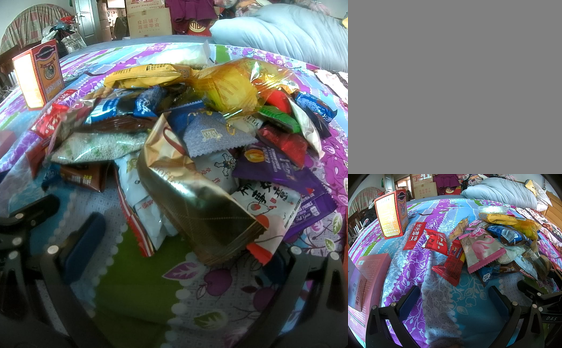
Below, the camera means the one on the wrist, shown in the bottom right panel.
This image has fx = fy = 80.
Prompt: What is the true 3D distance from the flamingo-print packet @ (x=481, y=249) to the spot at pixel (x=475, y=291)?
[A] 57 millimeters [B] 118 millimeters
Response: A

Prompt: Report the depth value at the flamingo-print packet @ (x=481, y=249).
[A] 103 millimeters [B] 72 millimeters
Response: A

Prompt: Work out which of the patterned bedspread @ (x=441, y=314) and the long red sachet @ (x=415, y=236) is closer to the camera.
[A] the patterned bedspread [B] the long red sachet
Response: A

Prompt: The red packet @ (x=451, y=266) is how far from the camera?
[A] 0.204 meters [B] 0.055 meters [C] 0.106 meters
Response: C

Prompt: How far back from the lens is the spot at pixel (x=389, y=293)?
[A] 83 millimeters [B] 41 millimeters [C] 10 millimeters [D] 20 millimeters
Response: A

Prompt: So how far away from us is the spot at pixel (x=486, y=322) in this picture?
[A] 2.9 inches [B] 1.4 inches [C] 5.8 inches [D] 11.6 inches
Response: A

